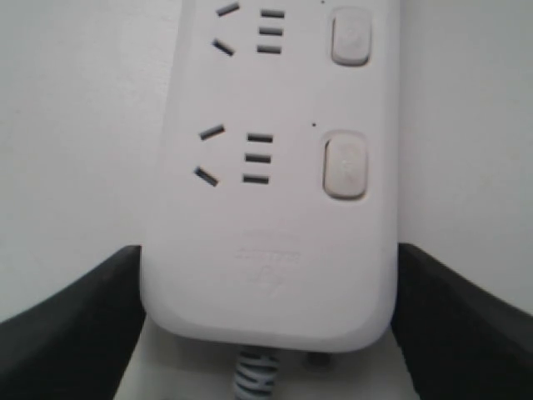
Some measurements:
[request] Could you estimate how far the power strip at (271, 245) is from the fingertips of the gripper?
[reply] The gap is 0.018 m.
